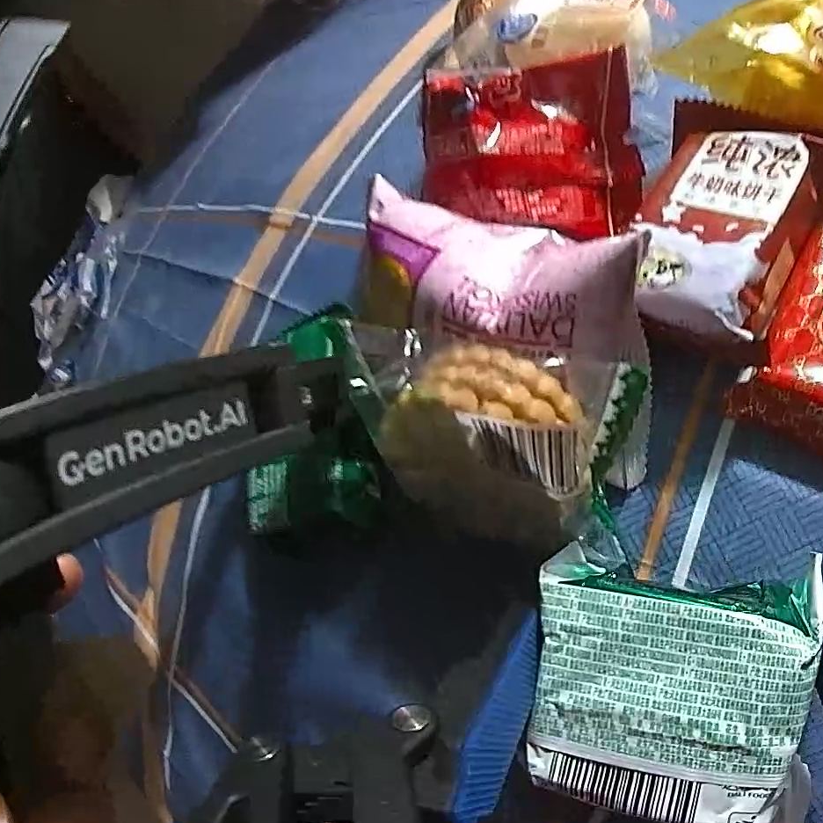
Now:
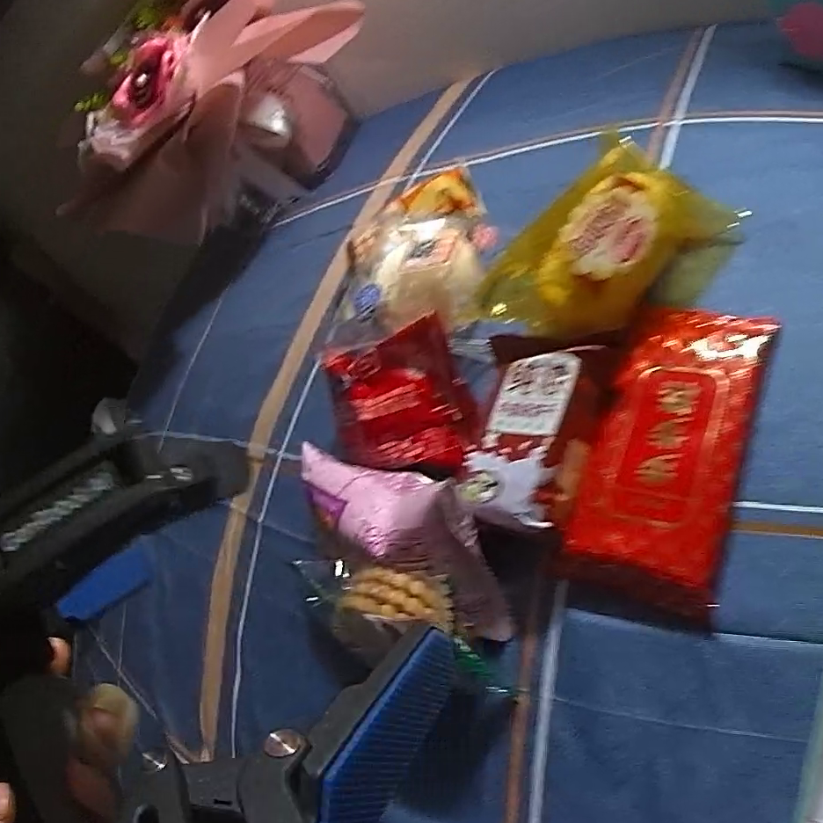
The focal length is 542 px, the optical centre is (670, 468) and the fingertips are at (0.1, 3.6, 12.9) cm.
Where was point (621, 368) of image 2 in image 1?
out of view
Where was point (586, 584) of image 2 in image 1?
[760, 430]
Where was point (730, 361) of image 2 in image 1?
out of view
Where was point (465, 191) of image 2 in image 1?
out of view
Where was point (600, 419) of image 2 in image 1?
[812, 232]
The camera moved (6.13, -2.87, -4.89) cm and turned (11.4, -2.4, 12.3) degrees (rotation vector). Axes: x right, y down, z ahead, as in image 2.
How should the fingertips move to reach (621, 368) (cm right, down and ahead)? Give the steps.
In image 1: out of view, so can't triangulate
Depth by eye ≈ 20.2 cm
Right of the camera = (x - centre x) · depth / focal length = (621 - 670) · 20.2 / 542 = -1.8 cm
Down from the camera = (y - centre y) · depth / focal length = (368 - 468) · 20.2 / 542 = -3.7 cm
Offset = (right, down, depth) - fingertips = (-1.8, -3.7, 20.2) - (0.1, 3.6, 12.9) = (-1.9, -7.3, 7.3) cm
Would the fingertips close on that exact spot? no
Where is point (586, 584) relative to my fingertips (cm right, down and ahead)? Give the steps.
In image 1: (760, 430)
Lens distortion: small
With the camera's turn undone = (760, 430) rotated by (-11.4, 2.4, -12.3) degrees = (785, 517)
Disparity in x = 785 - 586 = 199 px
Pixels from centre = 785 - 670 = 115 px
Depth = (focal length · move right - pixels from centre · move ahead) / disparity = (542 · 6.13 - 115 · (-4.89)) / 199 = (3322.46 - (-562.35)) / 199 = 3884.81 / 199 = 19.5 cm
Right of the camera = (x - centre x) · depth / focal length = (586 - 670) · 19.5 / 542 = -3.0 cm
Down from the camera = (y - centre y) · depth / focal length = (584 - 468) · 19.5 / 542 = 4.2 cm
Offset = (right, down, depth) - fingertips = (-3.0, 4.2, 19.5) - (0.1, 3.6, 12.9) = (-3.1, 0.6, 6.6) cm
Would the fingertips close on that exact spot? no
